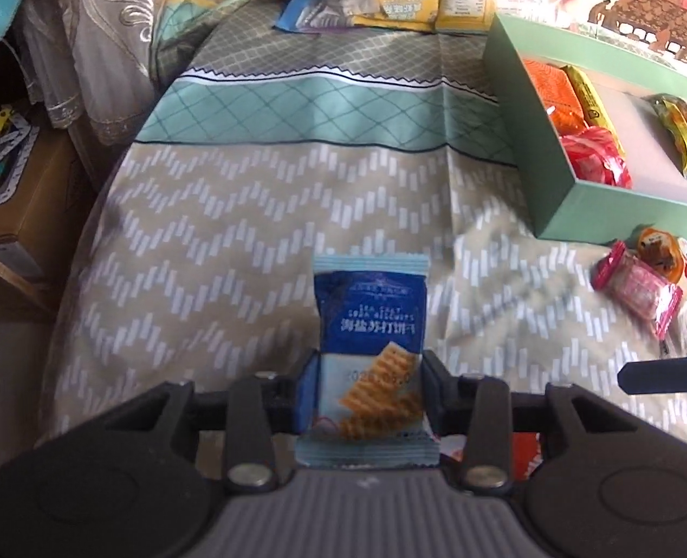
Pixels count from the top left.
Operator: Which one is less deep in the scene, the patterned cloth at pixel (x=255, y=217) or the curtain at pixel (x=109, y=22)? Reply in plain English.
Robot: The patterned cloth is nearer.
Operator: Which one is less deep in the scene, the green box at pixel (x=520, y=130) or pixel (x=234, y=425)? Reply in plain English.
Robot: Pixel (x=234, y=425) is nearer.
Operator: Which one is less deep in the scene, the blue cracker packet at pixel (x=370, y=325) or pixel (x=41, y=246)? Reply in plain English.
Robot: The blue cracker packet at pixel (x=370, y=325) is nearer.
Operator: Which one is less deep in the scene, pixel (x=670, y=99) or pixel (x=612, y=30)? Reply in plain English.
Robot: Pixel (x=670, y=99) is nearer.
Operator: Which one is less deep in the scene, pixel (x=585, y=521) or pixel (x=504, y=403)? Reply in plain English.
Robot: Pixel (x=585, y=521) is nearer.
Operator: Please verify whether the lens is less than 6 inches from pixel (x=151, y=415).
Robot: Yes
